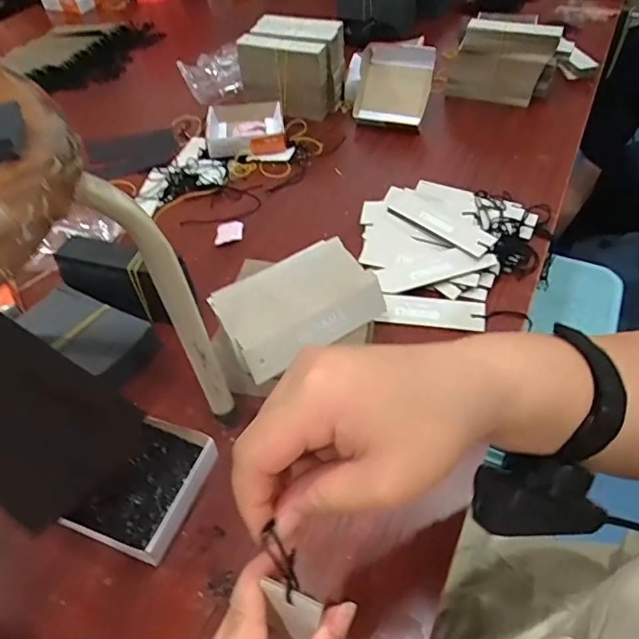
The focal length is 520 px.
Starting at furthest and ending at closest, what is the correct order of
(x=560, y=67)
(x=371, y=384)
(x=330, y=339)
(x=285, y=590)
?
(x=560, y=67)
(x=330, y=339)
(x=285, y=590)
(x=371, y=384)

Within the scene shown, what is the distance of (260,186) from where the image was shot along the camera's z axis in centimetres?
69.9

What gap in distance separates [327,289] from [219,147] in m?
0.389

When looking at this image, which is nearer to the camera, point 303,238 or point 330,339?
point 330,339

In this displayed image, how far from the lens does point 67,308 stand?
51.9 cm

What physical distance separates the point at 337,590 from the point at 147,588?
0.137 m

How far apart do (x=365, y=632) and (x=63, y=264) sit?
1.399 feet

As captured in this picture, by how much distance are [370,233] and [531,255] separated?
0.598ft

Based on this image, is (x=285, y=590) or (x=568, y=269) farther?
(x=568, y=269)

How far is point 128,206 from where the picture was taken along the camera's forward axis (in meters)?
0.280

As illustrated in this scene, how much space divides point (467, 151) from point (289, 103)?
32.5 centimetres

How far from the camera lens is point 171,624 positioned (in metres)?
0.360

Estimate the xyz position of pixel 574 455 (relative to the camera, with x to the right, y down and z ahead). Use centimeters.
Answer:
(13.2, 7.0, 27.0)

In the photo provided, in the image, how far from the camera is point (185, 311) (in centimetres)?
35.2

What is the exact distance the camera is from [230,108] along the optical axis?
0.843 meters

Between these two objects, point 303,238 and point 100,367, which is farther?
point 303,238

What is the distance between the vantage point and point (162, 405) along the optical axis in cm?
47.2

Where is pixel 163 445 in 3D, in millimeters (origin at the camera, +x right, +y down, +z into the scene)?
(-131, 106, 439)

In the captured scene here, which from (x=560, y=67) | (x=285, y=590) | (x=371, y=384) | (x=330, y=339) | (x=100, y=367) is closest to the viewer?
(x=371, y=384)

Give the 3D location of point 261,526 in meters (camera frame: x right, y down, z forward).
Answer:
(-0.024, 0.087, 0.219)

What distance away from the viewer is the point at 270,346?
0.408 metres

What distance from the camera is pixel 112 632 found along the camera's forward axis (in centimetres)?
36.0

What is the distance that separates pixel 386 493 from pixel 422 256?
0.383 meters
